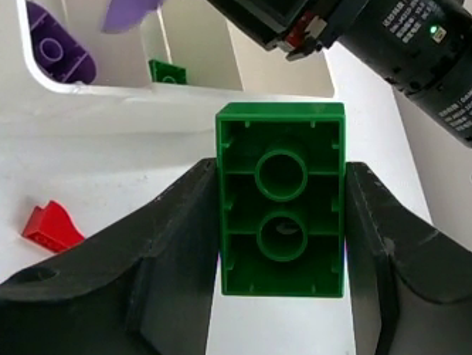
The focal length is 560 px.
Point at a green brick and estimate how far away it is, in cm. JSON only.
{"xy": [279, 152], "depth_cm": 13.4}
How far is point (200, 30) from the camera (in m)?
0.411
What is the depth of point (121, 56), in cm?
32.7
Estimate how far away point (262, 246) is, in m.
0.137
